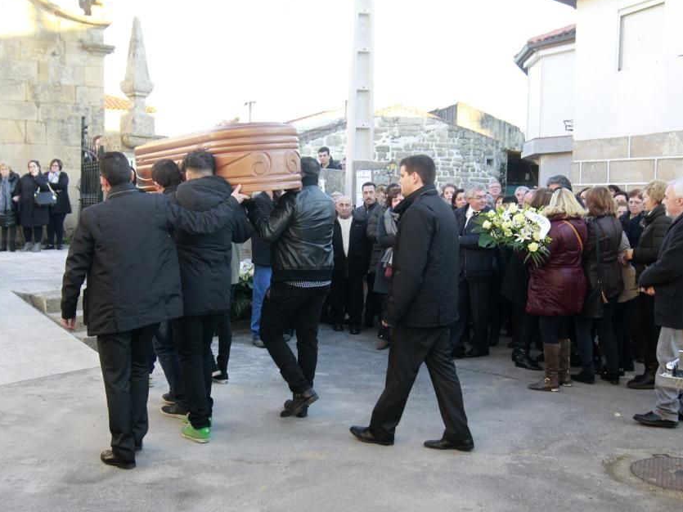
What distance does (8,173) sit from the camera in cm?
1355

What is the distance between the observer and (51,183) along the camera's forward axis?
541 inches

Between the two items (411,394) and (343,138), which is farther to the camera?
(343,138)

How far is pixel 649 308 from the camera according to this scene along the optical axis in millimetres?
7321

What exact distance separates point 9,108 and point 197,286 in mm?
11337

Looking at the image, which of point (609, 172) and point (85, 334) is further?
point (609, 172)

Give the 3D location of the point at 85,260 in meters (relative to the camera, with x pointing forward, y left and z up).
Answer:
(4.66, 1.56, -0.03)

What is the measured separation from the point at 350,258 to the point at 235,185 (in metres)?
4.17

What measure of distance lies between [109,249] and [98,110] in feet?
39.2

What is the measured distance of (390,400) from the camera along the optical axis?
5.13m

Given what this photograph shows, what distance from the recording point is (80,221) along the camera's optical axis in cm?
464

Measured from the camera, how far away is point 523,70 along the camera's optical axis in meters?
25.6

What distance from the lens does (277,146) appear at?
544 cm

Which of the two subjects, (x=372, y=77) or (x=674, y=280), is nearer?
(x=674, y=280)

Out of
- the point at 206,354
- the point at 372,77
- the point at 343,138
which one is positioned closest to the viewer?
the point at 206,354

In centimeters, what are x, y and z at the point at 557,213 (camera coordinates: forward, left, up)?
(690, -192, 38)

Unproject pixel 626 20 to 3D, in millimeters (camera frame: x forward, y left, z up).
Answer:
(13644, -4997, 4129)

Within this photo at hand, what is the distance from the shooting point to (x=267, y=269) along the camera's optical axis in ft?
27.7

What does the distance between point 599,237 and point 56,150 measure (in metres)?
11.6

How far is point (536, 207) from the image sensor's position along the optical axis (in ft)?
24.4

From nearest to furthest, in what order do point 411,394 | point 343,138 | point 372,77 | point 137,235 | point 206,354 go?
point 137,235 → point 206,354 → point 411,394 → point 372,77 → point 343,138

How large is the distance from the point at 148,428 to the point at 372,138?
8.26 meters

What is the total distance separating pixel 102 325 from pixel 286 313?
1.56 metres
